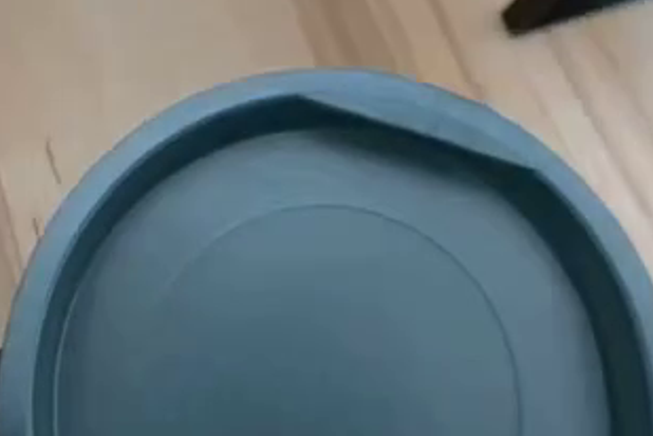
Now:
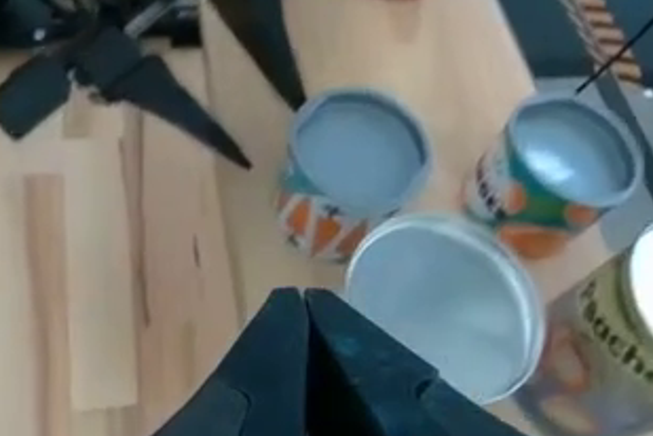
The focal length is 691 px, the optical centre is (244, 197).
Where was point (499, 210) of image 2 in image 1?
out of view
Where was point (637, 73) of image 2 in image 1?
out of view
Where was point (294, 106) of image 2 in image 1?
out of view
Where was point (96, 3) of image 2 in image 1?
out of view
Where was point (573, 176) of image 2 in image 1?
out of view
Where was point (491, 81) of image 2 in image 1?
out of view
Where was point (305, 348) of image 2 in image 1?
on the gripper
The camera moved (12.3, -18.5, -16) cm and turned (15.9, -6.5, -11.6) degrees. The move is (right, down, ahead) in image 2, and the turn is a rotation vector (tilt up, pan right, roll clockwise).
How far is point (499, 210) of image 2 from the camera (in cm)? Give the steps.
In image 1: out of view, so can't triangulate
Estimated depth ~ 33.8 cm
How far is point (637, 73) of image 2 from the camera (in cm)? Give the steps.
In image 1: out of view, so can't triangulate
Estimated depth ~ 169.3 cm
